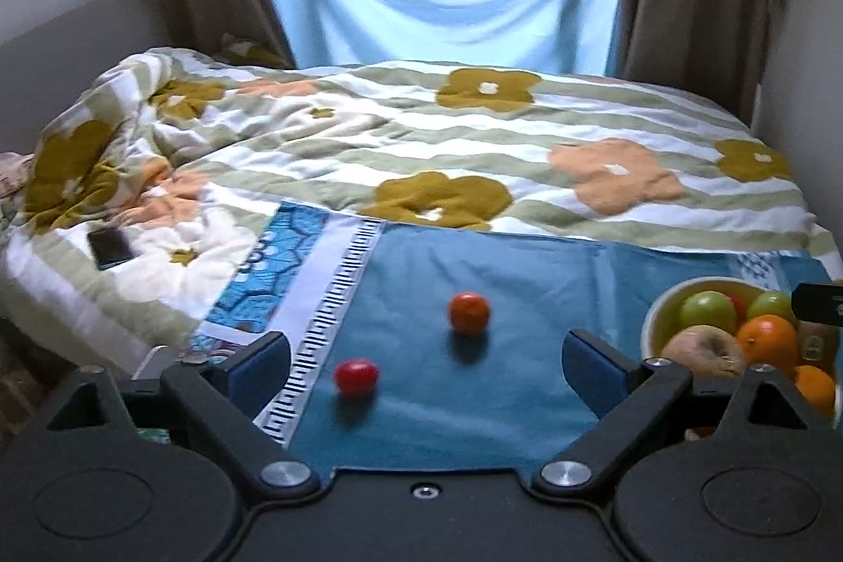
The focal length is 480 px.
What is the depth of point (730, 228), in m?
0.78
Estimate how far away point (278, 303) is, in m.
0.43
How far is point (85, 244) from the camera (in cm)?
78.0
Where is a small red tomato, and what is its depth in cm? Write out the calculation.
Position in the image: (354, 376)
Opposite edges: (333, 378), (378, 378)
Span in pixels = 378 - 333 = 45 px
Real span ~ 3.4 cm
Distance = focal length * real span / span in pixels = 480 * 3.4 / 45 = 36.3 cm
